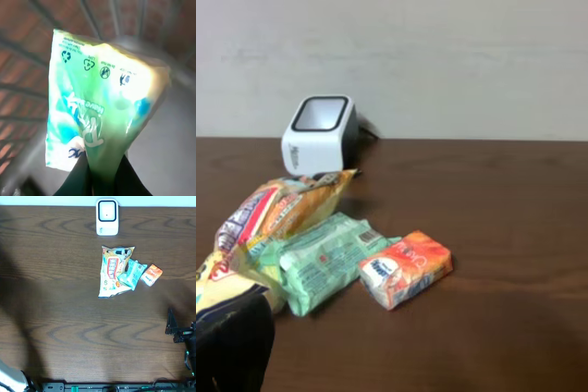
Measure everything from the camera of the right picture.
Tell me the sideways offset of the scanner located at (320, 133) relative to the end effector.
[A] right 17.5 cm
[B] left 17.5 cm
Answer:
B
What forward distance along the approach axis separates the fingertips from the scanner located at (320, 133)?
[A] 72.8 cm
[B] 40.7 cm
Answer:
B
